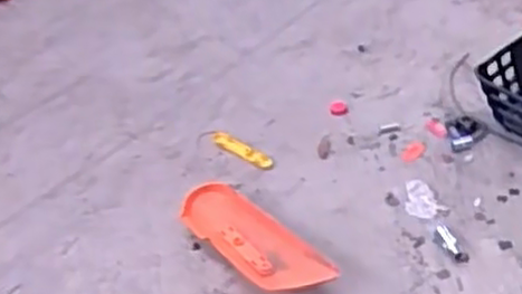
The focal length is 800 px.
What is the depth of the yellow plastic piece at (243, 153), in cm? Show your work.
Opposite edges: (211, 134), (272, 167)
True span ~ 13.7 cm
Span in the image = sqrt((272 - 211)**2 + (167 - 134)**2) = 69 px
Depth = focal length * true span / span in the image = 800 * 13.7 / 69 = 158.8 cm
